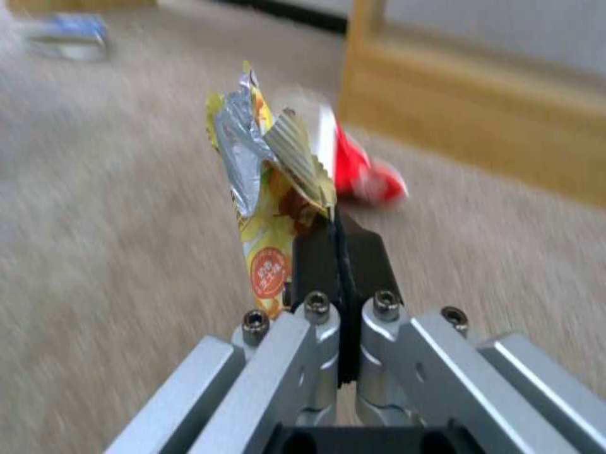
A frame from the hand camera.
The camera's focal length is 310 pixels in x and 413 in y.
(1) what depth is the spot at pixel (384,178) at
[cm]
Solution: 32.5 cm.
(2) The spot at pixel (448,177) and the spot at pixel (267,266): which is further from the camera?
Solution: The spot at pixel (448,177).
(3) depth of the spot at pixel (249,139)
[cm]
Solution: 14.0 cm.
